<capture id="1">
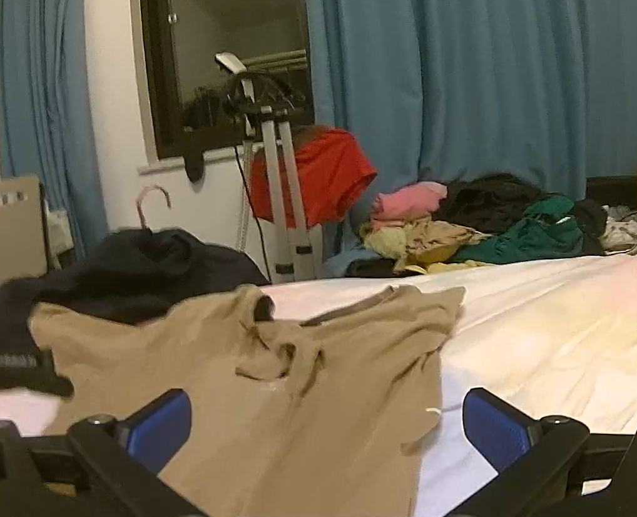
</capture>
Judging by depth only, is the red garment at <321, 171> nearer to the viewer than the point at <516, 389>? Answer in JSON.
{"result": false}
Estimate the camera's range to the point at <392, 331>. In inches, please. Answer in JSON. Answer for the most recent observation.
{"result_in": 21}
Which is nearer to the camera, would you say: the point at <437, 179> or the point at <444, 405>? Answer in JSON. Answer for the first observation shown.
{"result": "point at <444, 405>"}
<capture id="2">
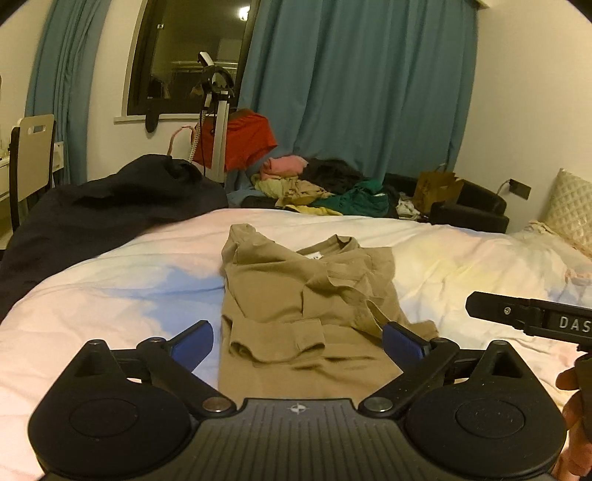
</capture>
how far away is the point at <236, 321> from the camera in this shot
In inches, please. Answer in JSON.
{"result_in": 12}
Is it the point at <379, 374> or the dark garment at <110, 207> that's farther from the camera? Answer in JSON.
{"result": "dark garment at <110, 207>"}
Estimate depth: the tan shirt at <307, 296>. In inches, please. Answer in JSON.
{"result_in": 14}
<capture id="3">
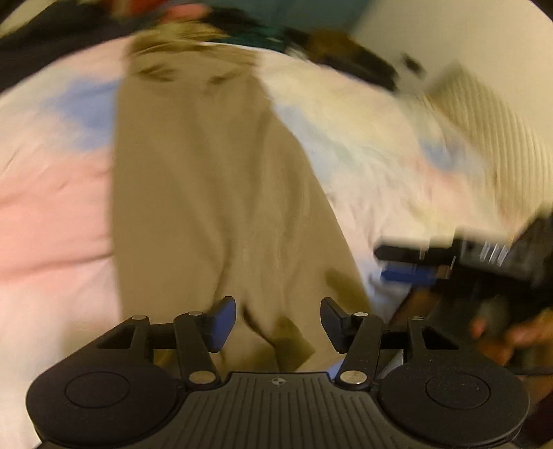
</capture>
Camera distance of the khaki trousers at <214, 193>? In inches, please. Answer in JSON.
{"result_in": 9}
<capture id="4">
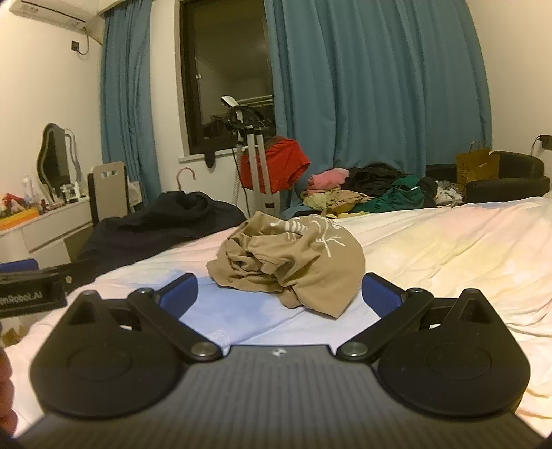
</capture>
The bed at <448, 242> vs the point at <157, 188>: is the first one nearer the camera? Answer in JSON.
{"result": true}
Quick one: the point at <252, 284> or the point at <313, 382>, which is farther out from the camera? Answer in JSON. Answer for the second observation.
{"result": "point at <252, 284>"}
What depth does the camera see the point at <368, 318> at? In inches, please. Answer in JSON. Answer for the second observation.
{"result_in": 13}
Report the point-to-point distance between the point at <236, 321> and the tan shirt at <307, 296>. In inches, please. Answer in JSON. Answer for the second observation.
{"result_in": 4}
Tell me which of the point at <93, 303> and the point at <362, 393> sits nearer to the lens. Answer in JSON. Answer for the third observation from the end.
{"result": "point at <362, 393>"}
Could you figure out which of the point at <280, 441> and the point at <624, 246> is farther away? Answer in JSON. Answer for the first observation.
{"result": "point at <624, 246>"}
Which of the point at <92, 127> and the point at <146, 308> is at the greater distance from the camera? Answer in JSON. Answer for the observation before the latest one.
{"result": "point at <92, 127>"}
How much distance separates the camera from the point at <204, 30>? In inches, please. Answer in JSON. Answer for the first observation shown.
{"result_in": 72}
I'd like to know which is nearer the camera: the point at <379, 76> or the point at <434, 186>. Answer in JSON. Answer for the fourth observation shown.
{"result": "point at <434, 186>"}
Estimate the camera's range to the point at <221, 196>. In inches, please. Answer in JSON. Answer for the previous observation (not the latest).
{"result_in": 9}
